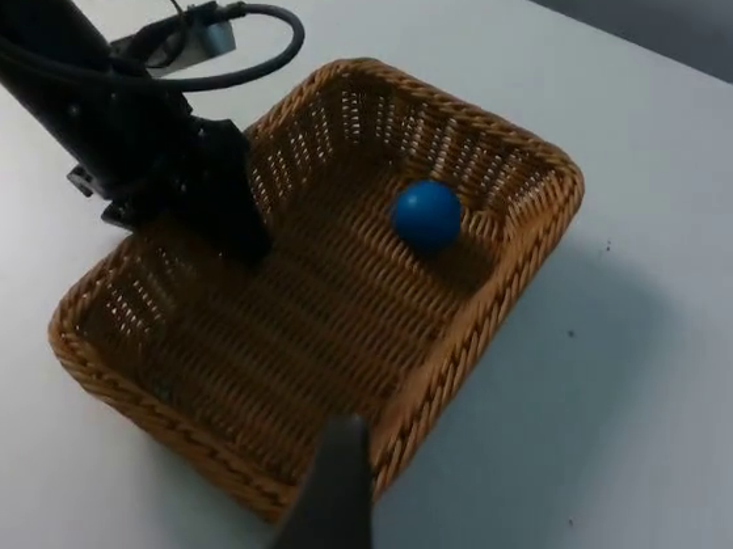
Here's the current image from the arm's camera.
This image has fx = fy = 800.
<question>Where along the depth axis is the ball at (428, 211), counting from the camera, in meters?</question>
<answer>Around 0.504 m.</answer>
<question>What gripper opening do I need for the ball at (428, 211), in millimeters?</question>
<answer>I'd say 44 mm.</answer>
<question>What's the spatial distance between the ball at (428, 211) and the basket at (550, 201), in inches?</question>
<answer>Roughly 3.0 in.</answer>
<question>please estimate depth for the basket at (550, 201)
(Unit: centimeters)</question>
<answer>Maybe 49.9 cm.</answer>
